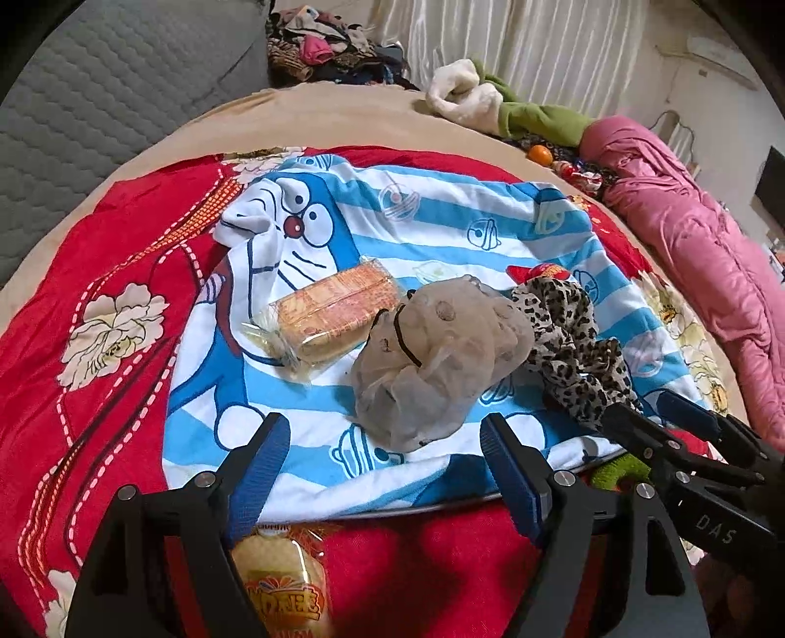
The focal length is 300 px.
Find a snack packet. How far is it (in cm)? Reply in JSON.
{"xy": [312, 326], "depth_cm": 15.3}
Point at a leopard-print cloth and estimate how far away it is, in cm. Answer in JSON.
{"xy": [584, 373], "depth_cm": 15.0}
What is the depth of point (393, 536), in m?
0.12
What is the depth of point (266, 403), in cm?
14.0
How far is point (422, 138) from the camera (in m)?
0.50
